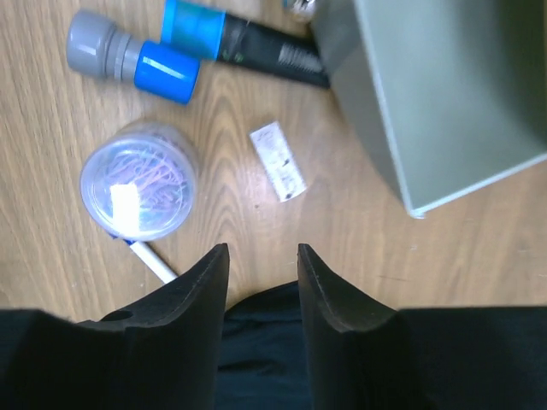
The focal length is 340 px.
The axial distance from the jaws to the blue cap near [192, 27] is 0.113m.
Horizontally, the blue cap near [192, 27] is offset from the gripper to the left.
